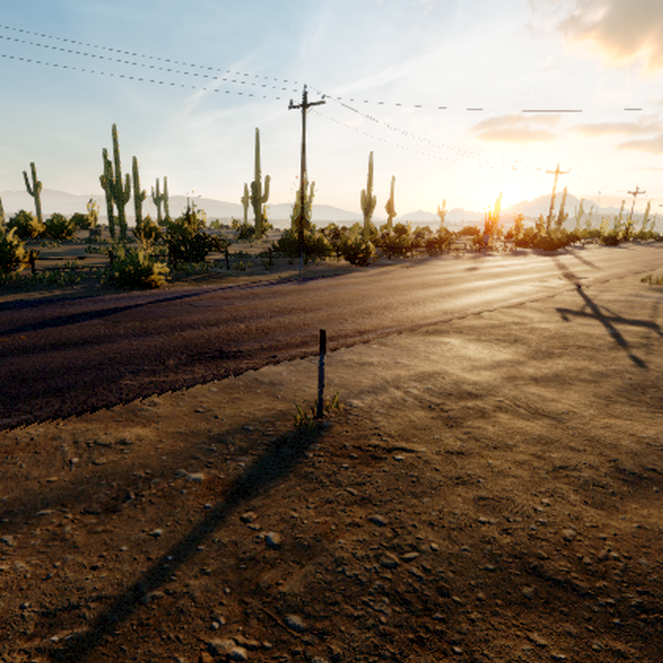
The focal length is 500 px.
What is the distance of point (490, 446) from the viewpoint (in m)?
5.69

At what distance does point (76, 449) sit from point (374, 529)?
125 inches

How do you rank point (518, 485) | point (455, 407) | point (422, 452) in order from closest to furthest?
point (518, 485)
point (422, 452)
point (455, 407)

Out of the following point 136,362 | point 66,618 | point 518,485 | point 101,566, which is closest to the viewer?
point 66,618

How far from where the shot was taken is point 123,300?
548 inches

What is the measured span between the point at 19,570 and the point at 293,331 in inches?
301

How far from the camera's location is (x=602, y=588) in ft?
11.4

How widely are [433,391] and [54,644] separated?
5743 millimetres

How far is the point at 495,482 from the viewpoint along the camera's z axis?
485 centimetres

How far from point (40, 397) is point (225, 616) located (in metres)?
4.53

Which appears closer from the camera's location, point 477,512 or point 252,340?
point 477,512

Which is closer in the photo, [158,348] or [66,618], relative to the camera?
[66,618]

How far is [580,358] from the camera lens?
389 inches

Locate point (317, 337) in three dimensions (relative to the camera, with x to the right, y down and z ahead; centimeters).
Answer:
(-28, 18, 1011)

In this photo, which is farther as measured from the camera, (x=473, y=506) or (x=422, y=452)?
(x=422, y=452)

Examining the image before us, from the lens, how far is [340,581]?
3.33 metres

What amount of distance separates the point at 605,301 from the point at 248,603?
1799cm

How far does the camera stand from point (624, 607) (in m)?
3.29

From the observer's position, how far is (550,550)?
383cm

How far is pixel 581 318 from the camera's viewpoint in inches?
561

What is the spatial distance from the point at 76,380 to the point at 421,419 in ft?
15.6

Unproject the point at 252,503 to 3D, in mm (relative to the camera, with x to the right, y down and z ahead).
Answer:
(-690, 1517, 4258)

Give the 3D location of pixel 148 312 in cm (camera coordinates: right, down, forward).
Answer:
(-438, -39, 1219)
